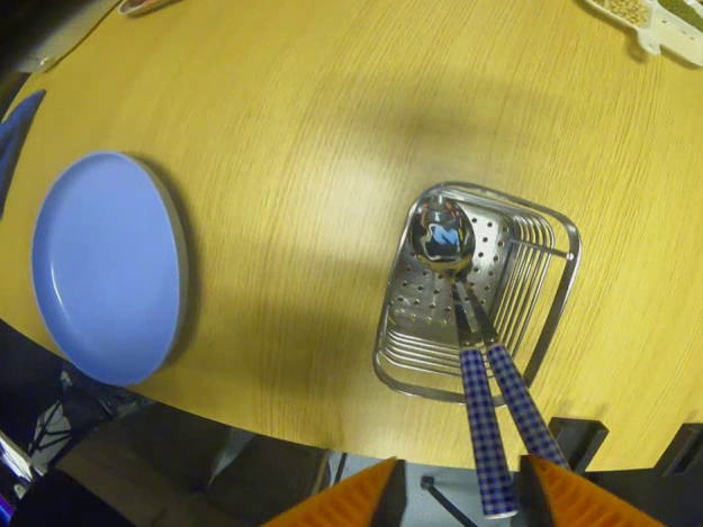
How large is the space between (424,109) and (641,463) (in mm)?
450

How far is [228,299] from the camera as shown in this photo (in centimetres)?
27.9

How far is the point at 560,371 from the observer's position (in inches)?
9.68

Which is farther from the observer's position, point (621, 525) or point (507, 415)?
point (507, 415)

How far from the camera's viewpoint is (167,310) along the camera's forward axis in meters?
0.276

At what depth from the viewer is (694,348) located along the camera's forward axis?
0.218 metres

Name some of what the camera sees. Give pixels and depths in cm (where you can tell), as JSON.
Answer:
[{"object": "spoon", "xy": [441, 230]}, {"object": "blue plate", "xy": [111, 266]}, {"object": "wooden table", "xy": [370, 93], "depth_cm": 24.4}, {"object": "wire cutlery holder", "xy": [553, 238]}]

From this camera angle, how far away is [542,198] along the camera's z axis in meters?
0.233

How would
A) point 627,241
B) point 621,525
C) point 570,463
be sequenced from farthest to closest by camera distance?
point 570,463, point 627,241, point 621,525

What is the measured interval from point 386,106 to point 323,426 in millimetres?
289

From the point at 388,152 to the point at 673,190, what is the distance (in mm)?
230

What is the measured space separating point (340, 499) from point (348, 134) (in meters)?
0.245

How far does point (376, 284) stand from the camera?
0.853 feet

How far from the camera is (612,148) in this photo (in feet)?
0.717

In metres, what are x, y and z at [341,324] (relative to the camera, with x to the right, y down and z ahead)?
(-0.008, 0.050, 0.267)

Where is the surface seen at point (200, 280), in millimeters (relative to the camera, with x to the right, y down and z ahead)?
(-123, 10, 282)

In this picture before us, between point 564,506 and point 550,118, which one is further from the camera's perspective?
point 550,118

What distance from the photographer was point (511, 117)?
0.757ft
